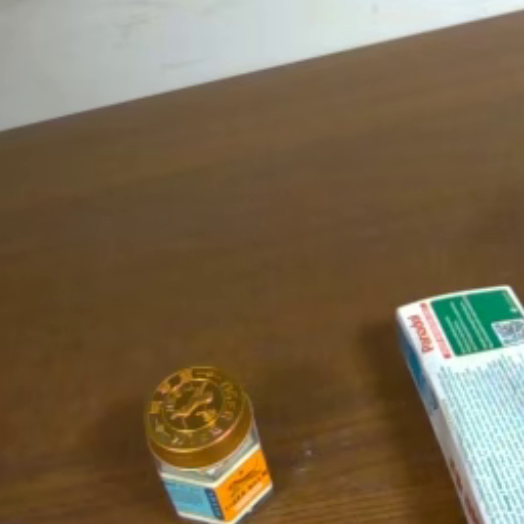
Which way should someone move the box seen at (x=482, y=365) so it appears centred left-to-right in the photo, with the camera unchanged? Left.
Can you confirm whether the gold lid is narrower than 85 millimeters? Yep.
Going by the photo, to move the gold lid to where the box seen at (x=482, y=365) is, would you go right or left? Right.
